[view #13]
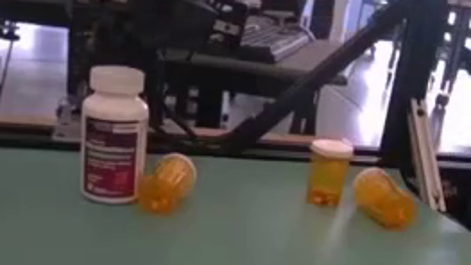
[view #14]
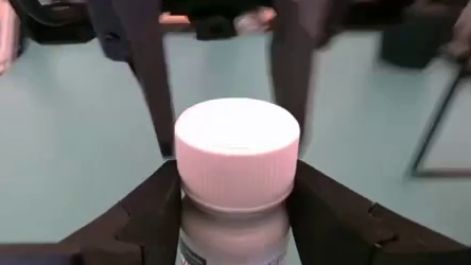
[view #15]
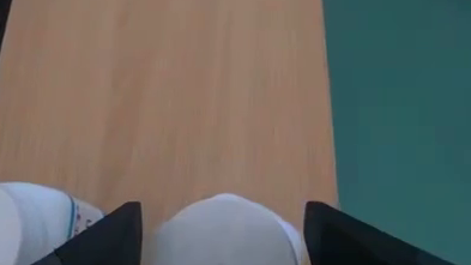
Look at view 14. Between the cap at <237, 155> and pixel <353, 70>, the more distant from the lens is pixel <353, 70>.
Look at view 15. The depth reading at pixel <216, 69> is 21.5 cm.
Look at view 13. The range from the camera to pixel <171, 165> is 59.7 cm.
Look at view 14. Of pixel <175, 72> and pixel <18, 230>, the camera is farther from pixel <175, 72>.
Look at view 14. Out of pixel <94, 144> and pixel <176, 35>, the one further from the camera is pixel <176, 35>.
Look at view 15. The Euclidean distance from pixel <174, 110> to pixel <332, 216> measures 13.0 cm.
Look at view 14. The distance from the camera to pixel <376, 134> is 41.0 cm.
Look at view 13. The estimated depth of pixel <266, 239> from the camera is 54.9 cm.
